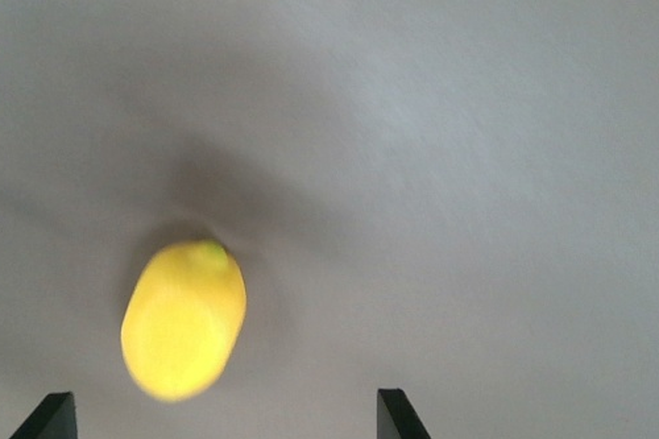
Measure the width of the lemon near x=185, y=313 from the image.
Approx. 5.6cm.
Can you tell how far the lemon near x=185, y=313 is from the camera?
Approx. 24.4cm.
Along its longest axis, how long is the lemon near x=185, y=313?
Approx. 8.5cm.
